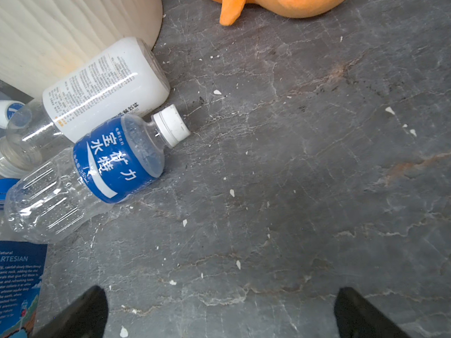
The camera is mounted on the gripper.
If the gripper closed right now aiming at the blue-label bottle at pixel (105, 167), on which side of the blue-label bottle at pixel (105, 167), from the camera's view, would the gripper close, left or right?
Right.
Reading the image from its top edge downward, does the white-label bottle at pixel (109, 92) come after the blue-label bottle at pixel (105, 167)?
No.
Suppose the image is rotated 180 degrees. Which of the white-label bottle at pixel (109, 92) or the blue-label bottle at pixel (105, 167) would end up nearer the bottom edge?
The white-label bottle.
